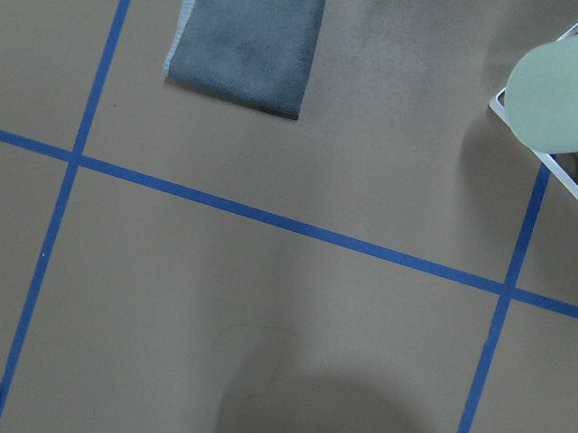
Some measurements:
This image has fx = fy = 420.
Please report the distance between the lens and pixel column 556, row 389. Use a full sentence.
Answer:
From the viewpoint of this photo, pixel column 556, row 389 is 35.0 cm away.
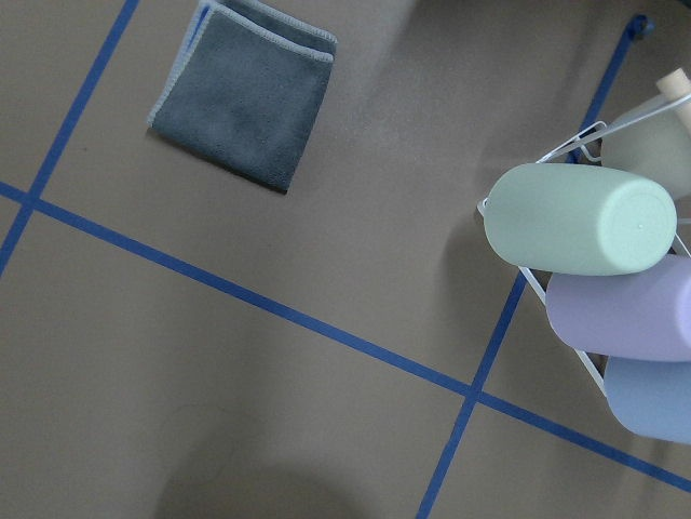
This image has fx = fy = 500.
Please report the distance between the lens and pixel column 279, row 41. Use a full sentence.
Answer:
From the viewpoint of this photo, pixel column 279, row 41 is 41.4 cm away.
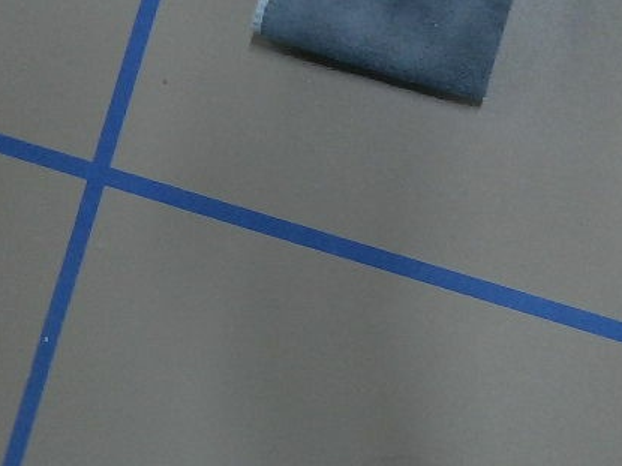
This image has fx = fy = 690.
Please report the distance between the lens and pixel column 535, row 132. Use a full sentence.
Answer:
From the viewpoint of this photo, pixel column 535, row 132 is 34.4 cm away.
